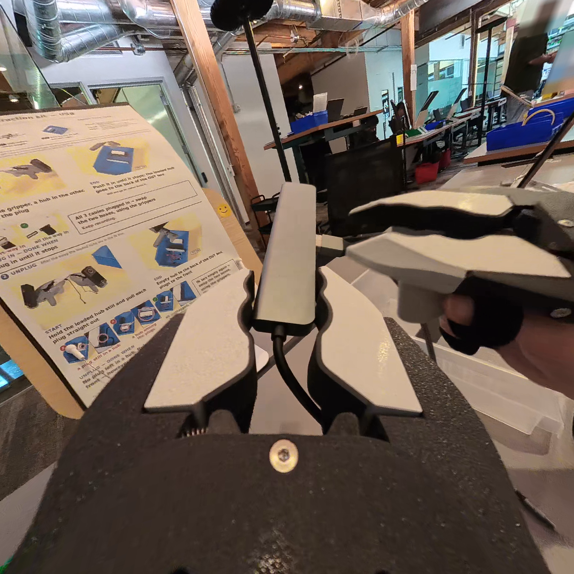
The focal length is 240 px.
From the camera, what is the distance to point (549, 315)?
0.102m

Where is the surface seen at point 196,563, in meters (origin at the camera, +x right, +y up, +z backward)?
(-0.014, -0.042, -0.037)

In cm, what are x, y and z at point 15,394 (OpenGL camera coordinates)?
(-226.6, -89.3, -200.7)

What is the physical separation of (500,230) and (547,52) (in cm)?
402.6

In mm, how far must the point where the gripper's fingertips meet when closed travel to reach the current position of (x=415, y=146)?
4985

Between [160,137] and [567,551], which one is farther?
[160,137]

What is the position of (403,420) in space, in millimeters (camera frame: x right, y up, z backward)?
(29, -33, -60)

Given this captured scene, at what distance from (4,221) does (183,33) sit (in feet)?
10.499

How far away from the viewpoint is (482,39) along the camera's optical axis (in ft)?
15.095

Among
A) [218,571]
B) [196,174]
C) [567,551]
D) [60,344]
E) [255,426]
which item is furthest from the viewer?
[196,174]

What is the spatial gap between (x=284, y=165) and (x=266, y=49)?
4.519 m

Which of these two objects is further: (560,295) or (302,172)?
(302,172)

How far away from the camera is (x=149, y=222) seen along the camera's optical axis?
1.175 ft

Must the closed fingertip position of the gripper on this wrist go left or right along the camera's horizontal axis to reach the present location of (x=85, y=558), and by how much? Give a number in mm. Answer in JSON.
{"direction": "left", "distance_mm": 30}

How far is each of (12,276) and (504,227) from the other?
1.537ft

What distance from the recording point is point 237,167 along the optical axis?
2.832 metres

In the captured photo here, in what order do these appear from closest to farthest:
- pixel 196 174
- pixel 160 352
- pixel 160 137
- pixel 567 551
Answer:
pixel 160 352 → pixel 567 551 → pixel 160 137 → pixel 196 174

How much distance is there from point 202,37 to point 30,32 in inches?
55.49

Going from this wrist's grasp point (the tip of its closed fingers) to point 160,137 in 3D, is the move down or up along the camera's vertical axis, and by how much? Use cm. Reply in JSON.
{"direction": "up", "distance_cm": 24.5}

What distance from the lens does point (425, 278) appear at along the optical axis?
4.60 inches

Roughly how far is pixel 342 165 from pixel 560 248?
1653 mm

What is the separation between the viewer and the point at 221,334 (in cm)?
8.4

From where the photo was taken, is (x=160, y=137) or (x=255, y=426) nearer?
(x=255, y=426)

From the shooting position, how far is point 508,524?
4.4cm

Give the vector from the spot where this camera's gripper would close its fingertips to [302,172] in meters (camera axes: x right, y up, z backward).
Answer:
(0.163, 1.175, -2.336)

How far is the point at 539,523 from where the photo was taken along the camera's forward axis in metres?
0.220

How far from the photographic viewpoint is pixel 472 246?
0.383ft
